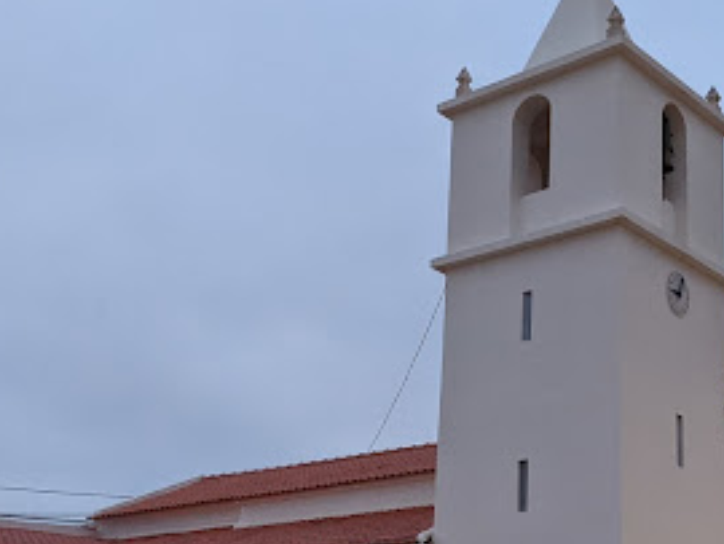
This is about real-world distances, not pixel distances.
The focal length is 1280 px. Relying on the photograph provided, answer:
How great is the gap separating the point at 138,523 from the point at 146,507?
56cm

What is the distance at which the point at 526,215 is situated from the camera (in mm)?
18652

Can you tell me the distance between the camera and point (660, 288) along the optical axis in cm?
1774

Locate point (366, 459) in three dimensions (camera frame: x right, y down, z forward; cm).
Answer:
(8, 352, 2389)

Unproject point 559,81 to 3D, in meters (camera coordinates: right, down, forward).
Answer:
(2.89, -2.77, 18.82)

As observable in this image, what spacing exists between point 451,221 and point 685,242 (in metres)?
3.51

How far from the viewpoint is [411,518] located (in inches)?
778

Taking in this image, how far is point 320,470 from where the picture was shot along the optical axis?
2448 centimetres

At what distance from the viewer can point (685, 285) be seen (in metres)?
18.3

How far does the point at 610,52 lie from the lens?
713 inches

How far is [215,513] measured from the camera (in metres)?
25.2

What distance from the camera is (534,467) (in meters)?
16.9

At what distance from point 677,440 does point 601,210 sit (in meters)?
3.31

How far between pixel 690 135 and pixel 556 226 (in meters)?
3.16

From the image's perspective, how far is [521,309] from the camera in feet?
59.3

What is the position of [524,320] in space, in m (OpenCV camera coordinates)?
(2.29, 0.69, 17.96)
